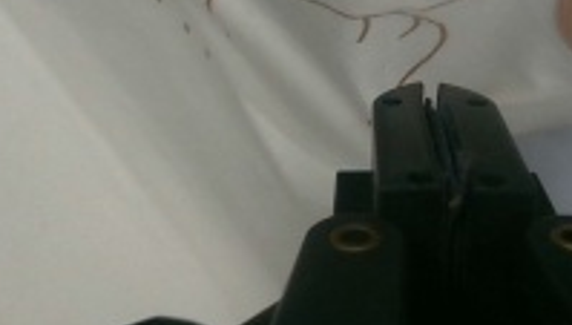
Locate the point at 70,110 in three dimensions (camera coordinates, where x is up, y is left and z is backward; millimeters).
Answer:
(17, 67, -207)

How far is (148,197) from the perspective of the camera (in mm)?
193

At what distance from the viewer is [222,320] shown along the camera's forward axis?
17.7 centimetres

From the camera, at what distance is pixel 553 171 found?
0.18 meters

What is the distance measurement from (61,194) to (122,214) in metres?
0.02

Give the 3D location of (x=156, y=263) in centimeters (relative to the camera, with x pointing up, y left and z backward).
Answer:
(-2.8, 3.5, -18.5)

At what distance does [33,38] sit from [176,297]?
10.3 cm

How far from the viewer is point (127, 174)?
196 millimetres

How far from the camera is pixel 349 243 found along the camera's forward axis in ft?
0.24

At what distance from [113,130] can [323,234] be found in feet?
0.47

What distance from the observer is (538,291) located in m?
0.07

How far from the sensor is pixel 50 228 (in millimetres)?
192

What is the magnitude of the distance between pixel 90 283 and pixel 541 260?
14.5 cm

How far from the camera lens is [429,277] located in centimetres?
7.7

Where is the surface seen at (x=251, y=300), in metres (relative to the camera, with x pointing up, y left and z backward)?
(-0.037, 0.009, -0.177)

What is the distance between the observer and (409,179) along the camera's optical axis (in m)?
0.08
